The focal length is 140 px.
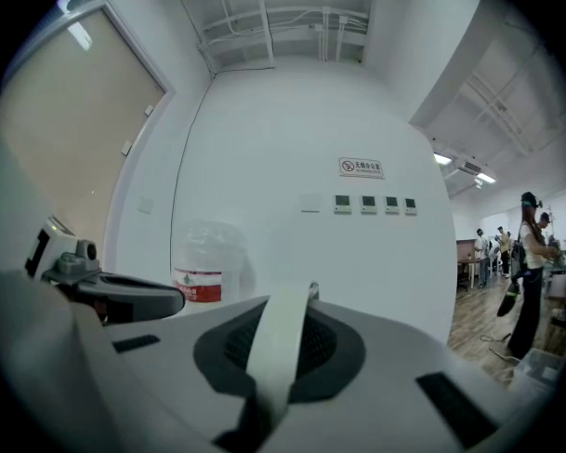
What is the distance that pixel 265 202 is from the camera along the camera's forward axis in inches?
26.09

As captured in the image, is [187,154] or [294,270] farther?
[187,154]

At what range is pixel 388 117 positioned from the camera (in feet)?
2.350

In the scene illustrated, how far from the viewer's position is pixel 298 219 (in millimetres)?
632

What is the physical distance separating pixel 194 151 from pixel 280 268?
924mm

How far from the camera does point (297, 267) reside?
23.36 inches

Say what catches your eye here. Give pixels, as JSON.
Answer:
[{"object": "handle strip", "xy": [276, 348]}]

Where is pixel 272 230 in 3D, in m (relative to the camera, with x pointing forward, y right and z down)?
(0.634, -0.047, 0.017)

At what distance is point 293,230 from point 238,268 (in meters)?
0.286

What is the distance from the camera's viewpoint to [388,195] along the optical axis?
61.3cm

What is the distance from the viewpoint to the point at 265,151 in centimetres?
72.3

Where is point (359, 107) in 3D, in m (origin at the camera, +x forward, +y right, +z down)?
(0.749, 0.546, -0.849)

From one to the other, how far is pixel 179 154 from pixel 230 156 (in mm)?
433

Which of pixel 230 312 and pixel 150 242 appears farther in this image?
pixel 150 242

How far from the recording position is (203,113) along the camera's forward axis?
0.874 meters

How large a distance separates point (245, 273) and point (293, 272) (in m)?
0.215

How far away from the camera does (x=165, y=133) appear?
868 mm

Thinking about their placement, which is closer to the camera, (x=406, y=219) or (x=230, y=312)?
(x=230, y=312)
